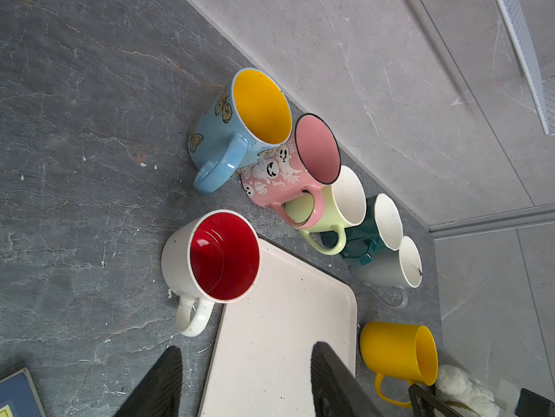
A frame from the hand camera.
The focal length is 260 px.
[request] hmm, the yellow mug at [396, 351]... left of my hand or right? Reply in plain English.
[reply] I'm going with right.
[request] How far is the yellow mug at [396, 351] in front of your fingers, counting only the direction they point, in mm? Reply in plain English.
[reply] Looks like 212 millimeters.
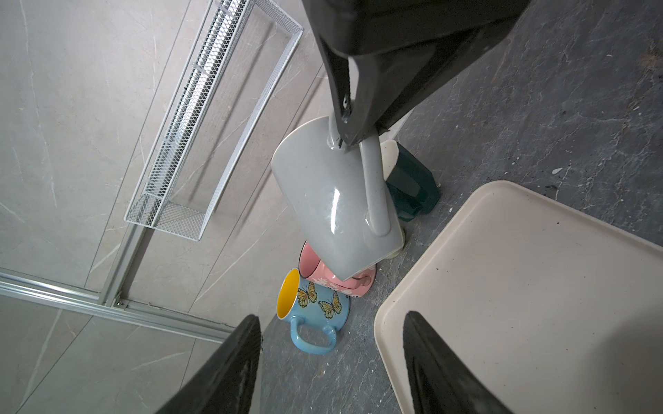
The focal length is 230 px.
[request] How far is the grey mug at [333, 200] in front of your fingers, counting only the direction they point, in mm? Reply in plain English.
[reply] Looks like 71 millimeters.
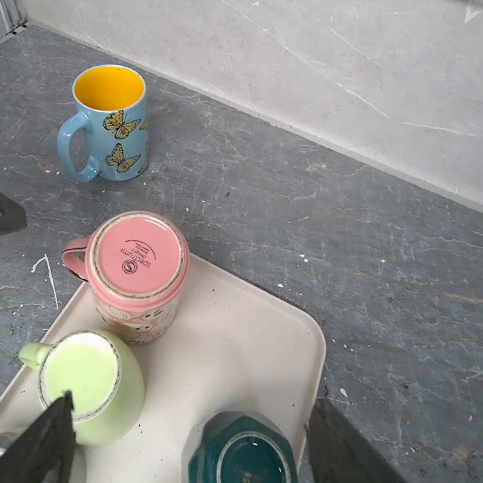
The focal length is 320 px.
[request] How far is the blue butterfly mug at [110, 123] in front of your fingers, counting only the direction they point, in mm? Reply in plain English.
[reply] Looks like 311 millimeters.
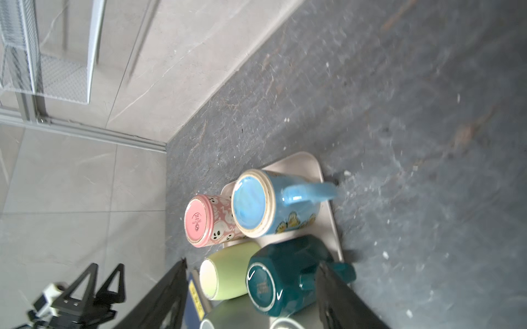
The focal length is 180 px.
[request] How far is the pink mug at [205, 222] in front of your fingers, counting only the direction they point, in mm? Reply in plain English.
[reply] Looks like 173 millimeters.
